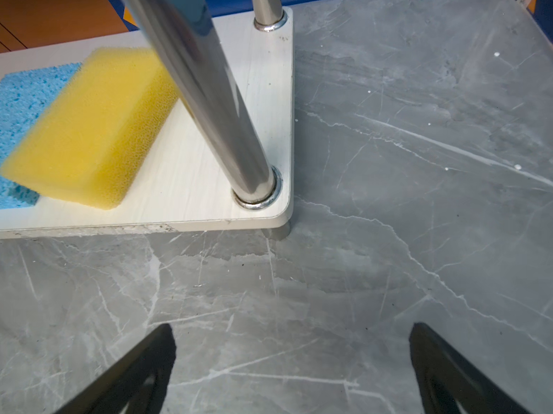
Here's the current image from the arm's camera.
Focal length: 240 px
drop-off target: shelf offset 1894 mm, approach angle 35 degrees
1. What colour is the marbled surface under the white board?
Grey with pale veins
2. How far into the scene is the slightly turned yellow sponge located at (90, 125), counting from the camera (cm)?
About 15.3 centimeters.
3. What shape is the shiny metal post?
It is a long, straight cylinder.
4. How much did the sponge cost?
The photo can't tell me that
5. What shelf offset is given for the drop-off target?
1894 mm
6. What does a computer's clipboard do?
It temporarily holds text or files you copy or cut so you can paste them elsewhere.
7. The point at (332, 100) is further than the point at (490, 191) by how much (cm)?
About 6.6 centimeters.
